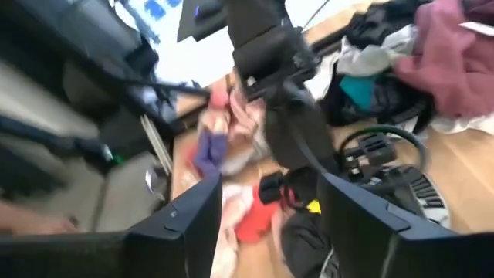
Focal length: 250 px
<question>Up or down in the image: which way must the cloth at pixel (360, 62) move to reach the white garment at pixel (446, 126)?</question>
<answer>down</answer>
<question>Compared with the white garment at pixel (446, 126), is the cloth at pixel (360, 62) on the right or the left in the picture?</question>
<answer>left</answer>
